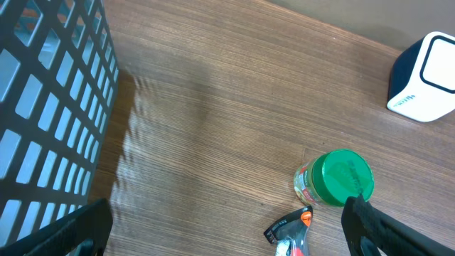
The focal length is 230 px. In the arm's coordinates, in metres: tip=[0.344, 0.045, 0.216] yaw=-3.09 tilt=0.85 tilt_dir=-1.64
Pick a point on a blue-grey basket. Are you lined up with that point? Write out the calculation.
Blue-grey basket: at (59, 67)
Going straight down, the gripper lands at: (202, 218)
Offset right in the image ≈ -0.119 m
Offset up in the image ≈ 0.099 m
Image right, in the arm's axes = (cos(yaw), sin(yaw)) = (cos(-3.09), sin(-3.09)) = (-0.999, -0.052)
Image up, in the arm's axes = (-sin(yaw), cos(yaw)) = (0.052, -0.999)
Move = offset right × image right + offset up × image up = -0.119 × (-0.999, -0.052) + 0.099 × (0.052, -0.999) = (0.124, -0.093) m
New position = tip + move = (0.344, 0.045) + (0.124, -0.093) = (0.468, -0.048) m
Distance to move = √(0.124² + (-0.093)²) = 0.155 m
Lined up (within 0.02 m)? 0.155 ≥ 0.02, so no
